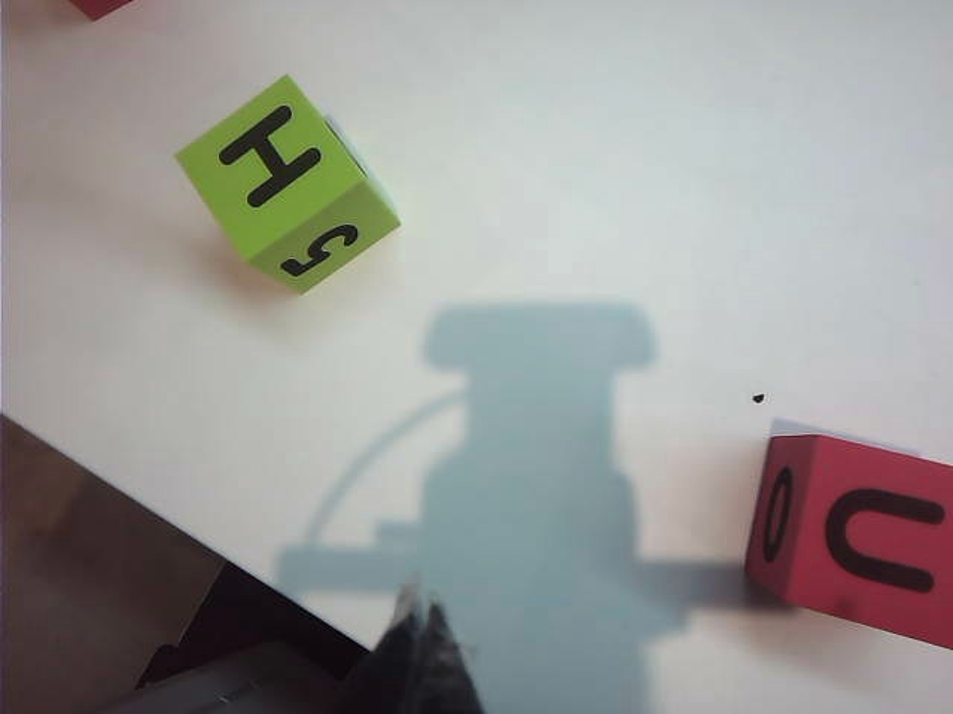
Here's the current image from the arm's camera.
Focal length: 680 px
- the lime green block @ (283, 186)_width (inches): 2
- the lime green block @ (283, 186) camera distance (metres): 0.24
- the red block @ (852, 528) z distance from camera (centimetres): 20
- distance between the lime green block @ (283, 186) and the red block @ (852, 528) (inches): 8
